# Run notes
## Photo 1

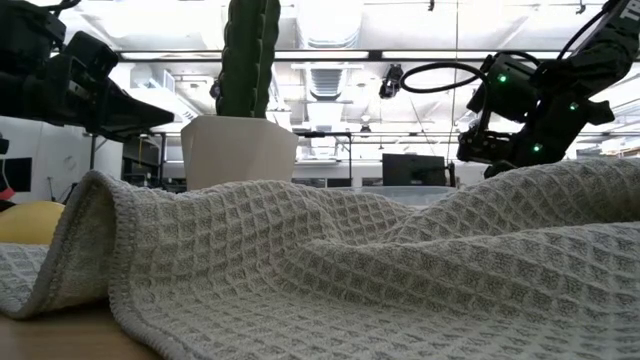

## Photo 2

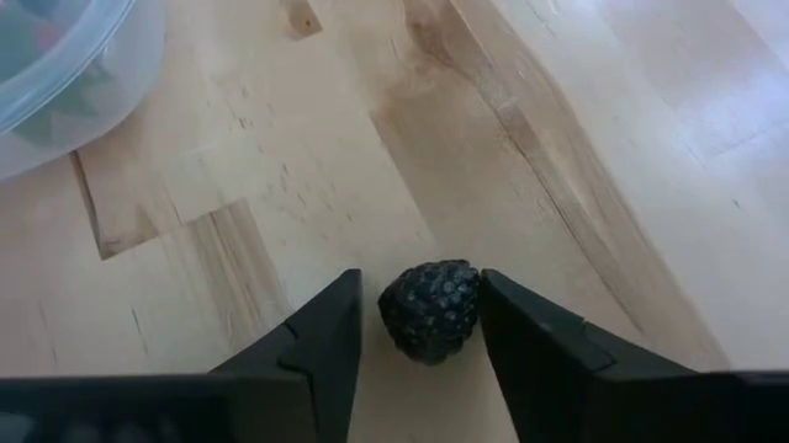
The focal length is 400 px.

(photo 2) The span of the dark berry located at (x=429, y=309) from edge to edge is 2.5 cm.
